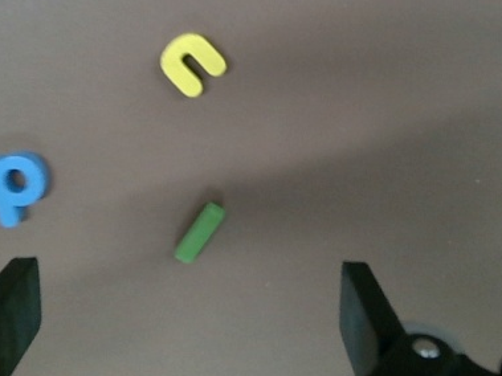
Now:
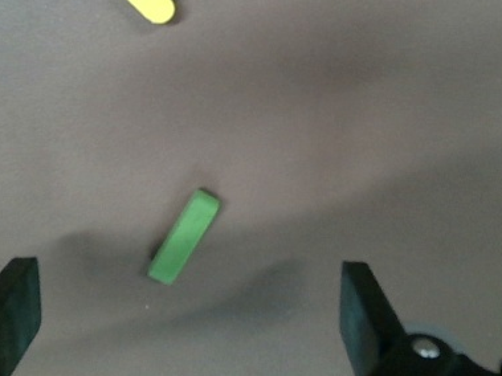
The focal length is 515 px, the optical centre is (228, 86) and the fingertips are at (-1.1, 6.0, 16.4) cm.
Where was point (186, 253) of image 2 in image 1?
[200, 244]
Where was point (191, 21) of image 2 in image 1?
[211, 93]
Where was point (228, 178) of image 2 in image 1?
[231, 194]
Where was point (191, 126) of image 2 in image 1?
[208, 160]
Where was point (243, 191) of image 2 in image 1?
[240, 203]
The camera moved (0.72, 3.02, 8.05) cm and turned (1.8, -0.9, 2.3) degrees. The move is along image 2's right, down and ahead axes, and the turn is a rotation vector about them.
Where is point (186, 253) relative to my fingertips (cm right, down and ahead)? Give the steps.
Match in image 1: (200, 244)
Lens distortion: small
Corrected for the turn = (200, 244) rotated by (-1.8, 0.9, -2.3) degrees = (215, 263)
Disparity in x = 215 - 186 = 29 px
Pixels from centre = 215 - 228 = -13 px
Depth = (focal length · move right - pixels from centre · move ahead) / disparity = (515 · 0.72 - (-13) · 8.05) / 29 = (370.8 - (-104.65)) / 29 = 475.45 / 29 = 16.4 cm
Right of the camera = (x - centre x) · depth / focal length = (186 - 228) · 16.4 / 515 = -1.3 cm
Down from the camera = (y - centre y) · depth / focal length = (253 - 86) · 16.4 / 515 = 5.3 cm
From the fingertips = (right, down, depth) - fingertips = (-1.3, 5.3, 16.4) - (-1.1, 6.0, 16.4) = (-0.2, -0.7, 0.0) cm
Between the fingers? yes
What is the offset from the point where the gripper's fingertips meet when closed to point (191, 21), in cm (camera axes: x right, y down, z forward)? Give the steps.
Match in image 1: (211, 93)
Lens distortion: small
Corrected for the turn = (211, 93) rotated by (-1.8, 0.9, -2.3) degrees = (220, 110)
Disparity in y = 110 - 21 = 89 px
Pixels from centre = 110 - 86 = 24 px
Depth = (focal length · move down - pixels from centre · move ahead) / disparity = (515 · 3.02 - 24 · 8.05) / 89 = (1555.3 - 193.2) / 89 = 1362.1 / 89 = 15.3 cm
Right of the camera = (x - centre x) · depth / focal length = (191 - 228) · 15.3 / 515 = -1.1 cm
Down from the camera = (y - centre y) · depth / focal length = (21 - 86) · 15.3 / 515 = -1.9 cm
From the fingertips = (right, down, depth) - fingertips = (-1.1, -1.9, 15.3) - (-1.1, 6.0, 16.4) = (0.0, -7.9, -1.1) cm
Between the fingers? no
